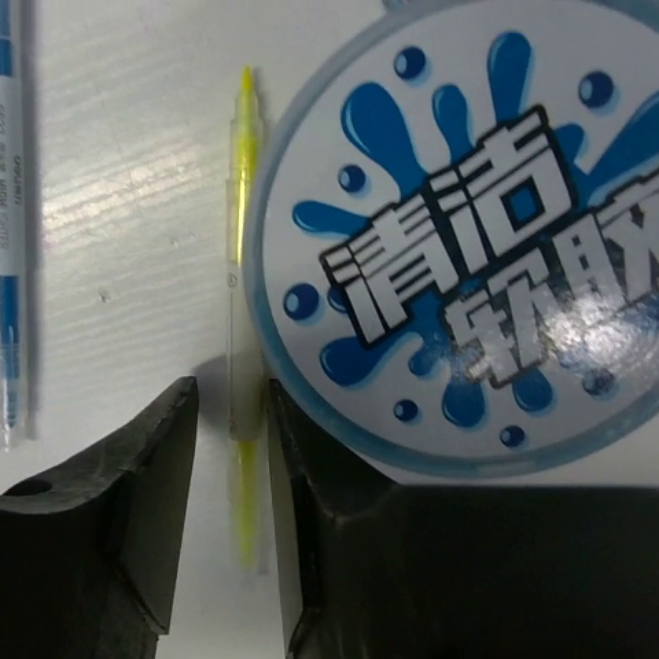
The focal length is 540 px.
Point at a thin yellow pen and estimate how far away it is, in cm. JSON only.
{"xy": [246, 129], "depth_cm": 13.0}
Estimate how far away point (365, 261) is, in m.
0.069
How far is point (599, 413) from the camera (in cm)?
7.2
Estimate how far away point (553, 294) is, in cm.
6.8
